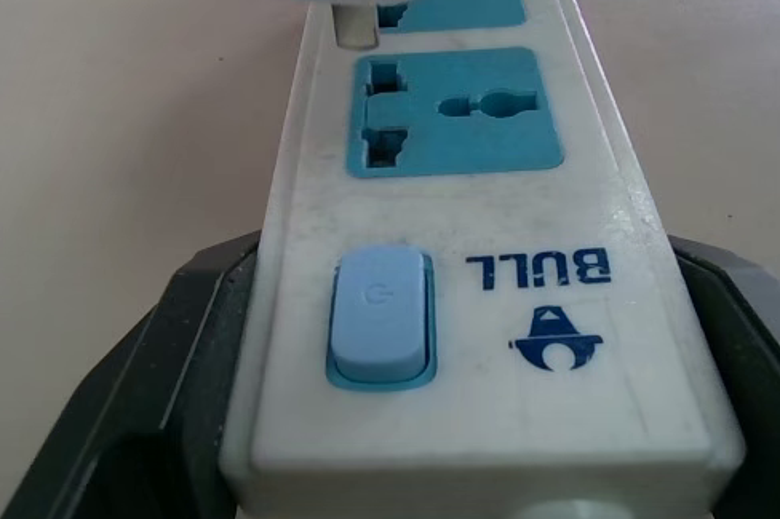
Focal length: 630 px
The real width of the blue switch located at (381, 323) is roughly 1.2 centimeters.
In this image, the depth of the power strip located at (565, 417) is roughly 6.7 centimeters.
Going straight from the blue switch located at (381, 323) to the power strip located at (565, 417) covers 2.3 centimeters.
